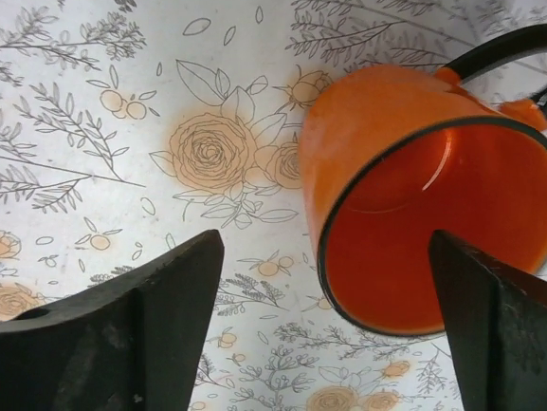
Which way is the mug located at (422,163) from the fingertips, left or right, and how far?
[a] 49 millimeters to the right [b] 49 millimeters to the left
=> a
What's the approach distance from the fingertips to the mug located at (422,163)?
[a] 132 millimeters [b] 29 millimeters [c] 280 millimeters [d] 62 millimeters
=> d
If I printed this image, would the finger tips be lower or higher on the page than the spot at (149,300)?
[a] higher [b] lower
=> a
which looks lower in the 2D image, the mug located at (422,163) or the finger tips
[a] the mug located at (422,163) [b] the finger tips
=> b
